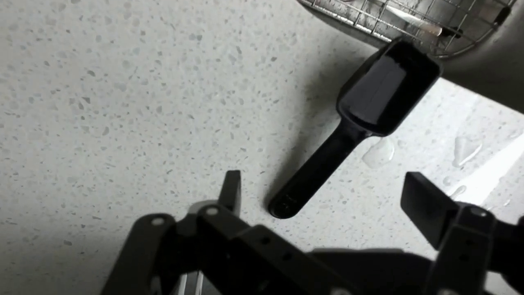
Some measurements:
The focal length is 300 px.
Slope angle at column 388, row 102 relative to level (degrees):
4°
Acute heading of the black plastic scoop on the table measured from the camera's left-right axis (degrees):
53°
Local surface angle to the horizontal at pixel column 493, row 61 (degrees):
84°
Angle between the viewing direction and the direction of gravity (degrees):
27°
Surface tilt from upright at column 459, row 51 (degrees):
83°
